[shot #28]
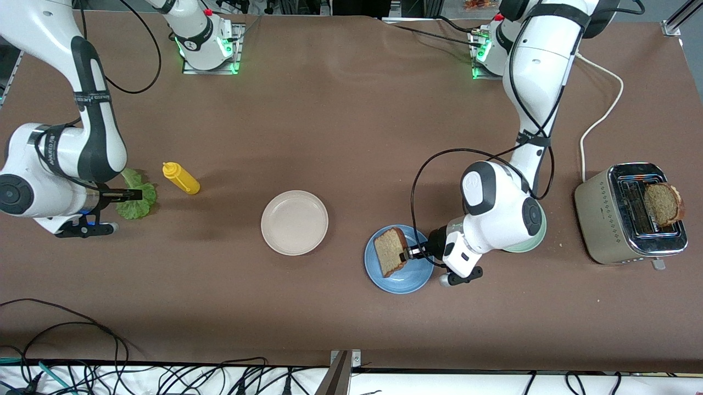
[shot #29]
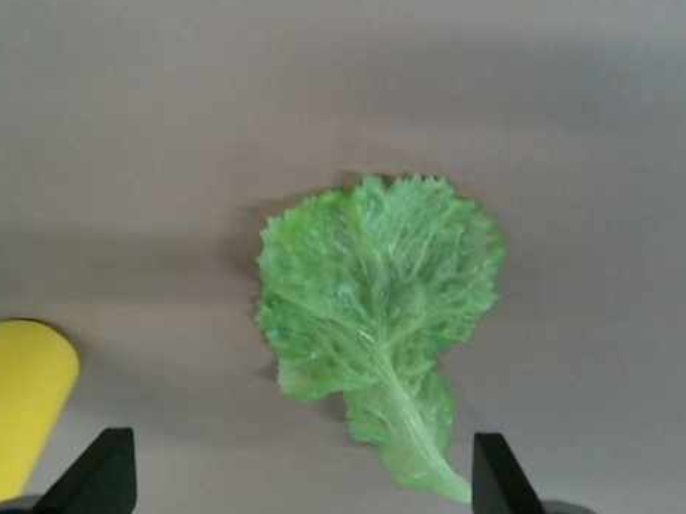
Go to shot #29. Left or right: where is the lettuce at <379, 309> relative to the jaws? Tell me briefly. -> Right, I think.
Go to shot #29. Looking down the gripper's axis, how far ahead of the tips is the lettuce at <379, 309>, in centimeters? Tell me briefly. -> The lettuce at <379, 309>: 9.6 centimetres.
